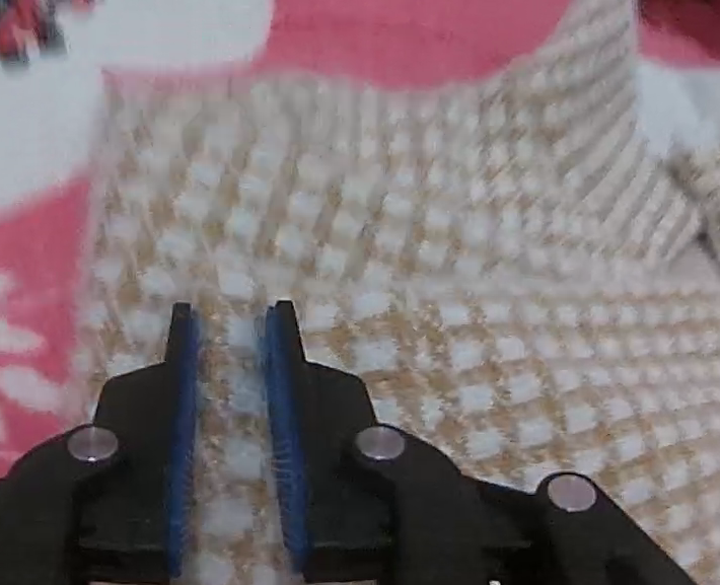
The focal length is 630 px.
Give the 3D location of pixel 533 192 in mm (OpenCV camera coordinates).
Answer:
(63, -33, 216)

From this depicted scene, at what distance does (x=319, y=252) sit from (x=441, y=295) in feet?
0.12

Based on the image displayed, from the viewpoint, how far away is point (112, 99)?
18.0 centimetres

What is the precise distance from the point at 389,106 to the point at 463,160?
0.03m

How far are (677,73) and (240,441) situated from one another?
331 millimetres

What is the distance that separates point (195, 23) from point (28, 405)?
6.30 inches

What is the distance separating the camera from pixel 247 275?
0.504ft

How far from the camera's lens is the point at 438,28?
0.28 m

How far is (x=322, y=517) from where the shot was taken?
0.08 m

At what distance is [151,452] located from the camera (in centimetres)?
8.3

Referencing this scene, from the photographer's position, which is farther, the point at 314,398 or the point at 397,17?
the point at 397,17

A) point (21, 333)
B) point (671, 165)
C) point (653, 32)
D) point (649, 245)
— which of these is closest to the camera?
point (21, 333)

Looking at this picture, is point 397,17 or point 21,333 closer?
point 21,333

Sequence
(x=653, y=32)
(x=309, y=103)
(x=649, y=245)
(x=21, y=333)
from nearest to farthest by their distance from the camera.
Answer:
(x=21, y=333), (x=309, y=103), (x=649, y=245), (x=653, y=32)

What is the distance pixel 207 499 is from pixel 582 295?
0.14 metres

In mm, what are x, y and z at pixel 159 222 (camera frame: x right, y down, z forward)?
(-51, -18, 154)

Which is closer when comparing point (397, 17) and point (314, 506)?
point (314, 506)

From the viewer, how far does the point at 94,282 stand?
14.5 centimetres

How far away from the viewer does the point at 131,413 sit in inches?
3.52

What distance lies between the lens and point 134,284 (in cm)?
14.4

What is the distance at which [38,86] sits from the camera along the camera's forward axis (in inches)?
7.26

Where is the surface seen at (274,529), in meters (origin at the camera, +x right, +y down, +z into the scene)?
(-0.016, 0.051, 0.126)
